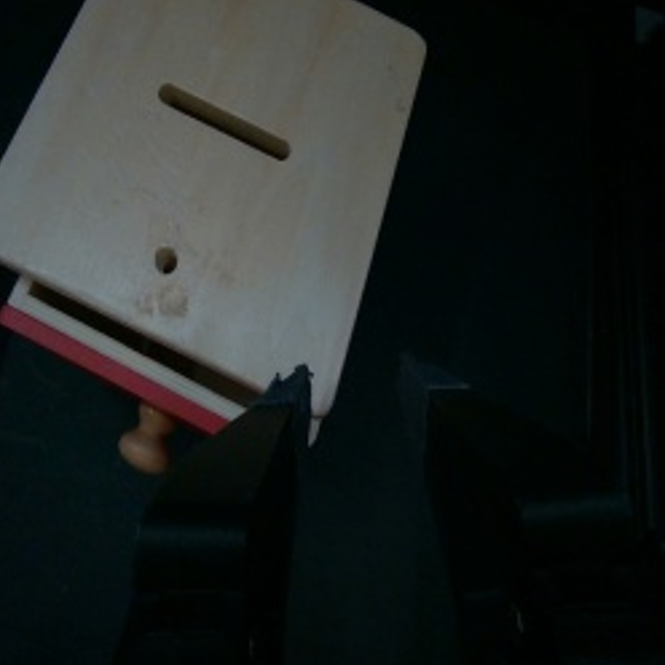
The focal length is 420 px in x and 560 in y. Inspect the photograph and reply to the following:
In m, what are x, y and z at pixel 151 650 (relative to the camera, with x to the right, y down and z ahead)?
(-0.028, 0.037, 0.065)

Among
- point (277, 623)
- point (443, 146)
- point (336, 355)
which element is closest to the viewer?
point (277, 623)

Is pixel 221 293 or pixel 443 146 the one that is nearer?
pixel 221 293

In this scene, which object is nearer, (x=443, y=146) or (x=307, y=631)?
(x=307, y=631)

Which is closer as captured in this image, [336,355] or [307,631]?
[336,355]

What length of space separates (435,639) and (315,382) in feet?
0.519

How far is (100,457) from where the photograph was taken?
242mm

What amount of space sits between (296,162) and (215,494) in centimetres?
12.3

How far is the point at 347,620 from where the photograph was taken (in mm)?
236

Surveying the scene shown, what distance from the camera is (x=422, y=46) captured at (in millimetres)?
191

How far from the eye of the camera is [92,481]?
239 millimetres

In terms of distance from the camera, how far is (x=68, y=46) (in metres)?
0.175

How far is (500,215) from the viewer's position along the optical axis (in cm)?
29.9

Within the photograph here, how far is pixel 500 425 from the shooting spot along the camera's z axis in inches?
3.76

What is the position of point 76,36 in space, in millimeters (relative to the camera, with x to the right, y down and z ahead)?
(-106, -92, 176)

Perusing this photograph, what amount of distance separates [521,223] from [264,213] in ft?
0.686

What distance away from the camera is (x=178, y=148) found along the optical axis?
0.170 metres

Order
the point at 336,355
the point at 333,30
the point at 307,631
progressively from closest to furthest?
the point at 336,355
the point at 333,30
the point at 307,631

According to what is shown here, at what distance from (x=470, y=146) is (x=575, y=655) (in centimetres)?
29.1

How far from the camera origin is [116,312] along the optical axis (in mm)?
155

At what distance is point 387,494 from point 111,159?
193 millimetres

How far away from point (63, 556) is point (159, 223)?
163 millimetres

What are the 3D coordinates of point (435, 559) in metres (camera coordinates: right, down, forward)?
(0.061, 0.101, 0.247)
